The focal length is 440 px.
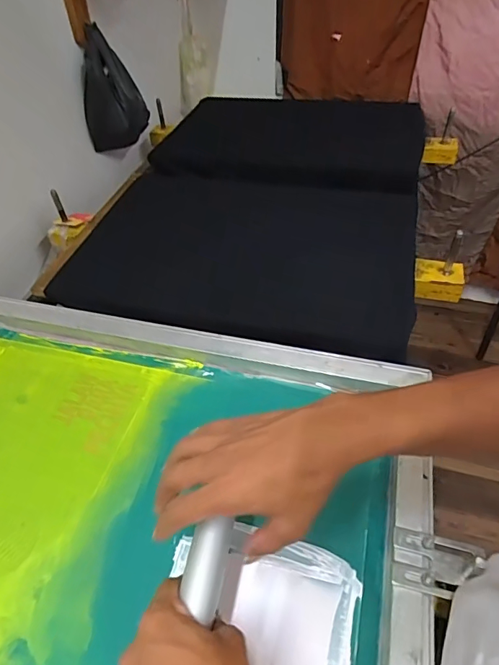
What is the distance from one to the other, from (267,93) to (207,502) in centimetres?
149.1

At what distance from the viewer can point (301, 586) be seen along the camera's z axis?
41.2cm

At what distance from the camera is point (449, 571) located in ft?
1.287

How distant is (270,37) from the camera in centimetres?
136.3

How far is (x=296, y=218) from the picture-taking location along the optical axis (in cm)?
86.1

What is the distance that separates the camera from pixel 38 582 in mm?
427

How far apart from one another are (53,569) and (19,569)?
0.034 meters

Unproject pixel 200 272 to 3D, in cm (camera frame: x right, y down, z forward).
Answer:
(-7.4, -9.1, 67.1)

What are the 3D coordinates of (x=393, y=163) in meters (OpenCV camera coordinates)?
(0.430, -0.506, 1.321)

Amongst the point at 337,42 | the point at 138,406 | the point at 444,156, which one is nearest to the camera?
the point at 138,406

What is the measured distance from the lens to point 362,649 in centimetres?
38.2

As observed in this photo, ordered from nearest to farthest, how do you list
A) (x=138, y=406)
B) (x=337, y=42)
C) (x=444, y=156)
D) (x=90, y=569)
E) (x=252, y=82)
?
(x=90, y=569)
(x=138, y=406)
(x=444, y=156)
(x=337, y=42)
(x=252, y=82)

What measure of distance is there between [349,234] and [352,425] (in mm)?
621

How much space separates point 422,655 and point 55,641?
315mm

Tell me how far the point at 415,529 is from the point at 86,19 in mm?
1095

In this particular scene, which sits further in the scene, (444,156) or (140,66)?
(140,66)

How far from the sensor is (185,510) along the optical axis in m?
0.305

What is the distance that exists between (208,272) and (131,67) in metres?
0.965

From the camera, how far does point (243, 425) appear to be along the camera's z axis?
1.084ft

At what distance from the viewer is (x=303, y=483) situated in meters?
0.282

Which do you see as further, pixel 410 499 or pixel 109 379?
pixel 109 379

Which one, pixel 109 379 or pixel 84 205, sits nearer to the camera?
pixel 109 379

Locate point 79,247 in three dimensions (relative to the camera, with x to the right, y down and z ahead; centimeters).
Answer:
(-31.9, -15.9, 82.9)
